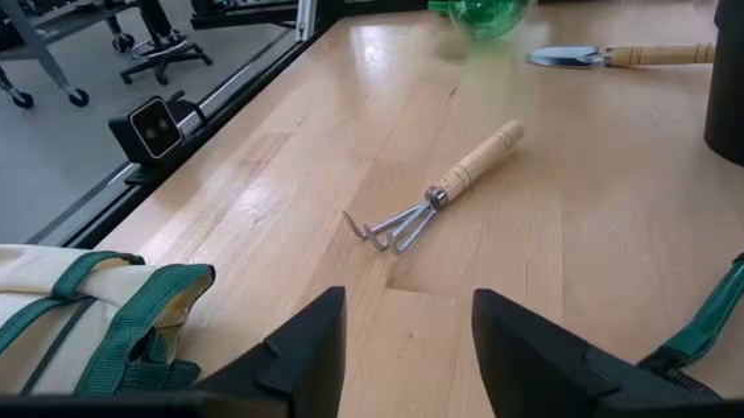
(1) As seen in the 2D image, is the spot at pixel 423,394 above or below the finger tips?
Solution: In the 2D image, the spot at pixel 423,394 is below the finger tips.
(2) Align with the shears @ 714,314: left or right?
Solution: I'm going with right.
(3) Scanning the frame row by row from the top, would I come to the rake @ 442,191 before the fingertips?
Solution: Yes.
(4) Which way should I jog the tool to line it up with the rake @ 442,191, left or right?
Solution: Right for the rake @ 442,191.
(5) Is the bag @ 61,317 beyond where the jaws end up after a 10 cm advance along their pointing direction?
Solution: No
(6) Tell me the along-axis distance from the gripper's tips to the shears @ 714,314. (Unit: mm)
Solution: 64 mm forward.
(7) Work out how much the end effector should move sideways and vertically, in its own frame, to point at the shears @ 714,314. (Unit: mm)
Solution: It's 136 mm right and 41 mm down in the gripper's frame.
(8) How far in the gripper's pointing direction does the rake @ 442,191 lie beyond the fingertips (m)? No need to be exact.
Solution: The rake @ 442,191: 0.17 m.
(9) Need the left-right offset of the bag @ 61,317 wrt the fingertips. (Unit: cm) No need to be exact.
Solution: 15 cm left, roughly.
